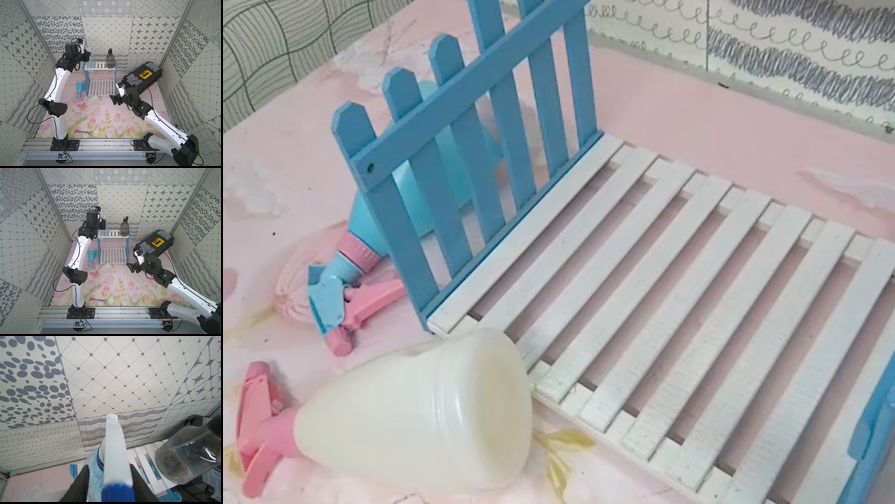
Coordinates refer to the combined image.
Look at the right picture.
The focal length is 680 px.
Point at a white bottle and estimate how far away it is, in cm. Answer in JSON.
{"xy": [421, 424], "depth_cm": 34.4}
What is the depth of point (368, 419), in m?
0.357
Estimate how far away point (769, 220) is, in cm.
47.7
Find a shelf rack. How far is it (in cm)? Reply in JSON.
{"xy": [704, 332], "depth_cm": 42.3}
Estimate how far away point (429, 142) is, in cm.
41.0
